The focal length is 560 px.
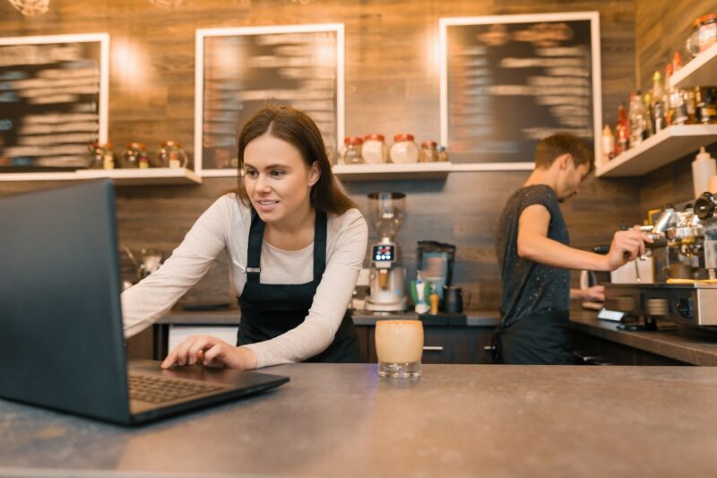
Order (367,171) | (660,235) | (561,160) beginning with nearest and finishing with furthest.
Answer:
(660,235) → (561,160) → (367,171)

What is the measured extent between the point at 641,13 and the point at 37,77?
3.29m

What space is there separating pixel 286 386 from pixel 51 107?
2.97 m

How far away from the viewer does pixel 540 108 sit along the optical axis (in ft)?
9.50

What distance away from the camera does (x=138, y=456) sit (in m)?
0.52

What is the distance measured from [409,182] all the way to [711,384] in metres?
2.23

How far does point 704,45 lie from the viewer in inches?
71.1

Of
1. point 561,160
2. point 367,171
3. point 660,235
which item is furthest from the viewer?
point 367,171

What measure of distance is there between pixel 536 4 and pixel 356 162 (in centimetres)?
128

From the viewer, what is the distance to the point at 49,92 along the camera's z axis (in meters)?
3.16

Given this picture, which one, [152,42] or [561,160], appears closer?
[561,160]

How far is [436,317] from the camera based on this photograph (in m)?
2.42

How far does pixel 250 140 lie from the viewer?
1465 millimetres

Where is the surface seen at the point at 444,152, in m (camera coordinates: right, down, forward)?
(0.43, -0.43, 2.79)

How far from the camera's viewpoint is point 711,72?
1.79m

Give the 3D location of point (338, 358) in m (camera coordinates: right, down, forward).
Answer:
(-0.06, 0.35, 1.62)

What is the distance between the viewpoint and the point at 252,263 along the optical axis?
1515 millimetres

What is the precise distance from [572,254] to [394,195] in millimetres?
1185

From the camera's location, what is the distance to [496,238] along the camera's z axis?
2252 mm

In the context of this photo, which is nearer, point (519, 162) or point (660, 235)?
point (660, 235)

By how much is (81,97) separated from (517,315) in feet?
8.62

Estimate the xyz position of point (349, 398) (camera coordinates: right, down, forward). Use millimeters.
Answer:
(-13, 218, 766)

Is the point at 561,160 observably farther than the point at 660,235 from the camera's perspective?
Yes
